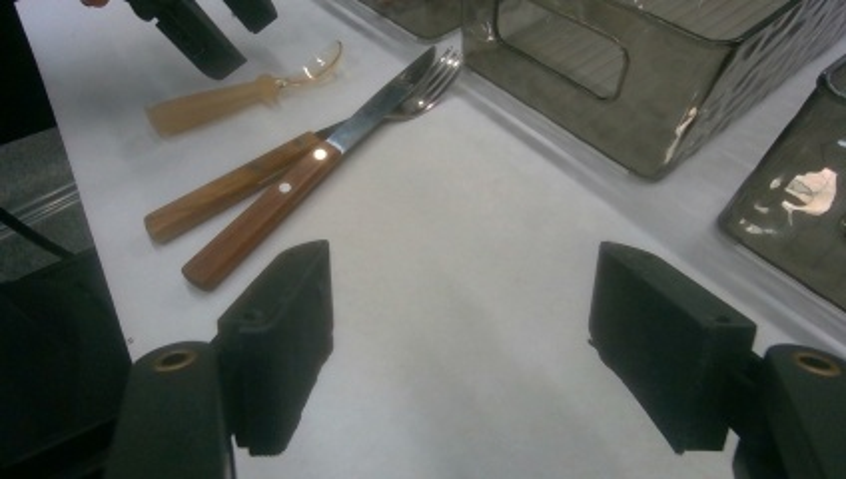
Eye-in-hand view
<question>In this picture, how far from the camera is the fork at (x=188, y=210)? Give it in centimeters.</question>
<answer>About 21.7 cm from the camera.</answer>
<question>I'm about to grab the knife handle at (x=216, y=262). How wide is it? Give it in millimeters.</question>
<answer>Looks like 16 mm.</answer>
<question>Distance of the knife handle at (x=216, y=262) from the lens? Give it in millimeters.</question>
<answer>The depth is 197 mm.</answer>
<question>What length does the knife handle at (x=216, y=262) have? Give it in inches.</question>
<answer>Somewhere around 3.8 in.</answer>
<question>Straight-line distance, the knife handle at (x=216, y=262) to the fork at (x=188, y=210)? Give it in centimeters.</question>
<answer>Close to 4.0 cm.</answer>
